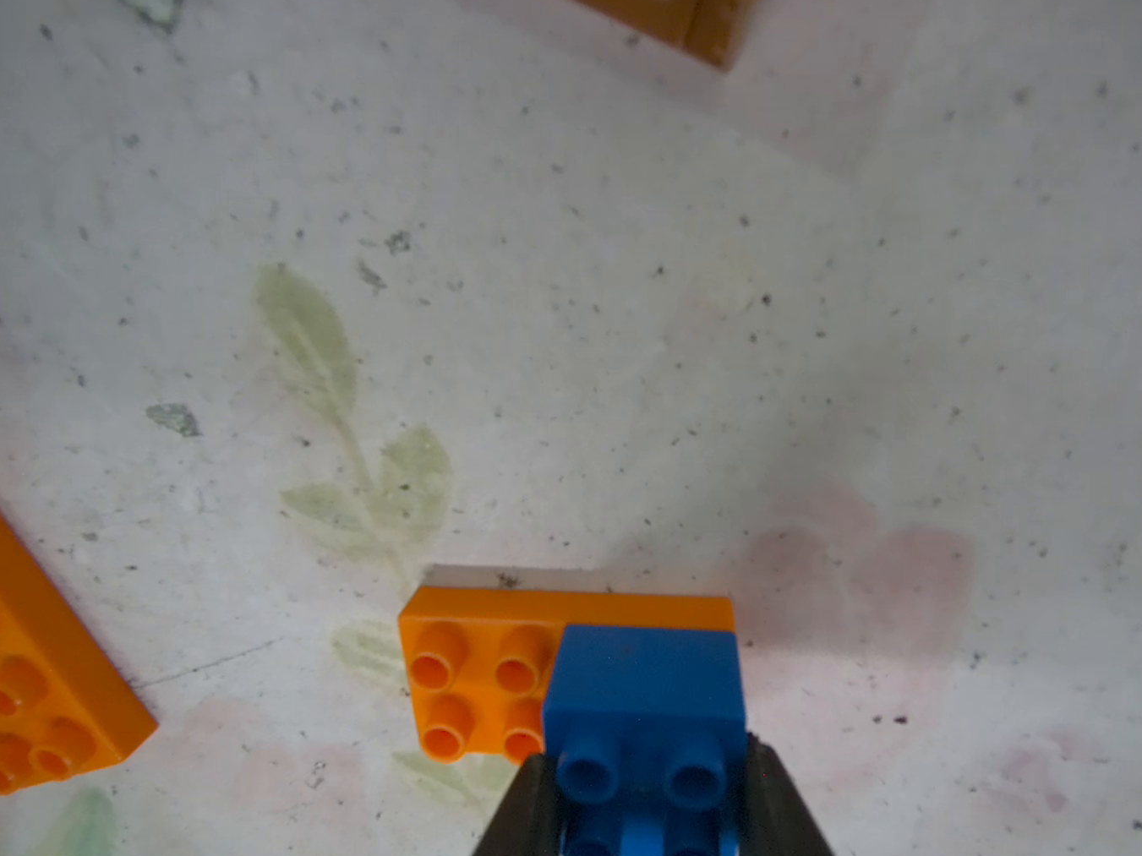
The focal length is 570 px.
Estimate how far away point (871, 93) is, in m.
0.082
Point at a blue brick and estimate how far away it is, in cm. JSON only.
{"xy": [645, 695], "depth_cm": 8.9}
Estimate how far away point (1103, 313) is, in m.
0.090
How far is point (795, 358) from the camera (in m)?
0.095
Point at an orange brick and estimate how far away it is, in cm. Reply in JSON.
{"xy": [14, 621], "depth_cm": 11.4}
